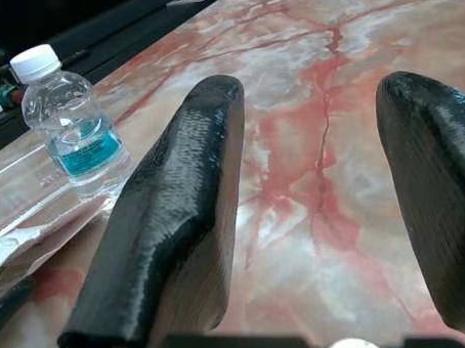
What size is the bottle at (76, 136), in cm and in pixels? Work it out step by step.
Real span ≈ 12.7 cm
Edge pixels: (29, 50), (109, 196)
Span in the image = sqrt((109 - 29)^2 + (196 - 50)^2) = 166 px
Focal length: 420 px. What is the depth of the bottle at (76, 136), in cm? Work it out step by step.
Distance = focal length * real span / span in the image = 420 * 12.7 / 166 = 32.1 cm
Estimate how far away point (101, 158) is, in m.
0.33
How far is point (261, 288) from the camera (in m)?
0.24
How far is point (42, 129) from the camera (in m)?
0.31
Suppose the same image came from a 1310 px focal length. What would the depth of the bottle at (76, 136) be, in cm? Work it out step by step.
Distance = focal length * real span / span in the image = 1310 * 12.7 / 166 = 100.2 cm
